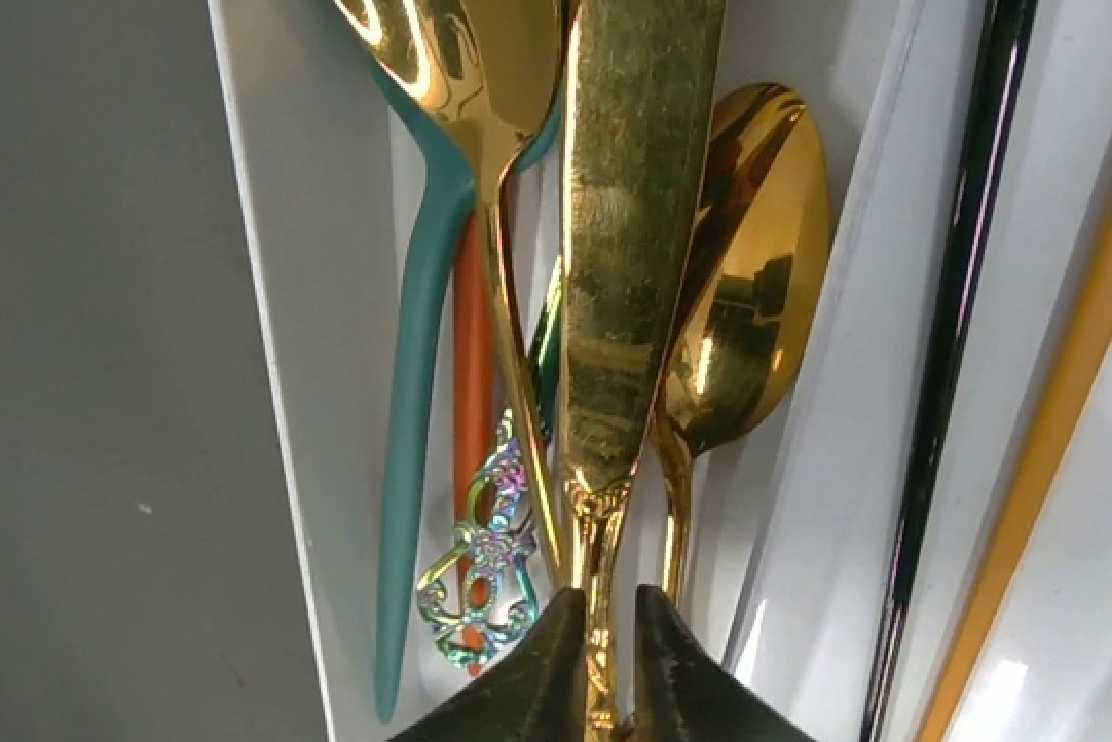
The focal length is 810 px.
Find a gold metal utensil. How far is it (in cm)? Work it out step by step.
Position in the image: (738, 350)
Opposite edges: (678, 334), (799, 359)
Size in the image = sqrt((799 - 678)**2 + (359 - 334)**2) = 124 px
Actual size ~ 1.8 cm
Depth = focal length * actual size / size in the image = 810 * 1.8 / 124 = 11.8 cm
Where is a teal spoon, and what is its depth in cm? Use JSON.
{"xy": [451, 186], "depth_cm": 11.7}
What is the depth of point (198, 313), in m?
0.17
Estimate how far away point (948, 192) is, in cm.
11.3
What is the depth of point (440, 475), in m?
0.17
